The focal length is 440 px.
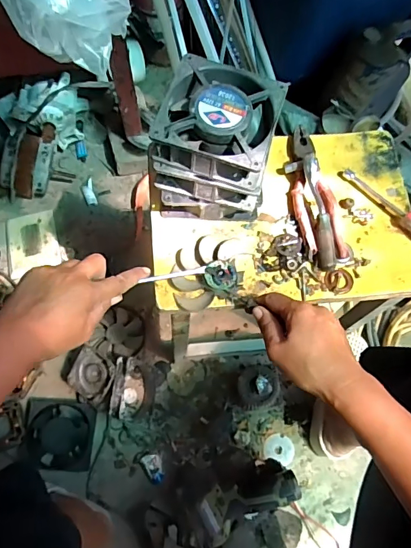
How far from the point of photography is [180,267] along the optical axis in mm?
512

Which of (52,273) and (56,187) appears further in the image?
(56,187)

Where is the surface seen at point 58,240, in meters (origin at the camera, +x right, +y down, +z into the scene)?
(-0.328, -0.074, 0.977)

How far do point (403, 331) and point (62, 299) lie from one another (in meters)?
0.768

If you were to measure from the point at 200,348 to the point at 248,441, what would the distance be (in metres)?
0.210

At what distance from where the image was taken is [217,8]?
962 millimetres

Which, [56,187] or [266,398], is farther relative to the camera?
[56,187]

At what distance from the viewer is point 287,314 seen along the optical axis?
1.438 ft

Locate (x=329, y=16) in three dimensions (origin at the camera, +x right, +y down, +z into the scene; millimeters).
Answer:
(256, -530, 899)

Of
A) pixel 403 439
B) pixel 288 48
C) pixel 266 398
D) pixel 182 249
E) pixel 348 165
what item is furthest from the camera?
pixel 288 48

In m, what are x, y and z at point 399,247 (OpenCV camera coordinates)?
(0.239, -0.033, 0.537)

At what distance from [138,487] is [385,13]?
41.31 inches

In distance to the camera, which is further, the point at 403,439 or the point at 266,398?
the point at 266,398

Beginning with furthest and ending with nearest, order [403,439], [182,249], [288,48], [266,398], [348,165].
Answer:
[288,48] > [266,398] > [348,165] > [182,249] > [403,439]

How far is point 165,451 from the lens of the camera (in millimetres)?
844

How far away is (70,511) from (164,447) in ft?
0.674

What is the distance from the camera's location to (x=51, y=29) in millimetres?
371

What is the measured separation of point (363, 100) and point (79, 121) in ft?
2.208

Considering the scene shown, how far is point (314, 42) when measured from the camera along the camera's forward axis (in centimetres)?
95.0

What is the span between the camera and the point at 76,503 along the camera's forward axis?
2.339 ft

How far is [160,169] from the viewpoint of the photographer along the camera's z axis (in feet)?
1.551

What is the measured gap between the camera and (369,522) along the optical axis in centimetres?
48.3

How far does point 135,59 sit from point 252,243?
0.716m
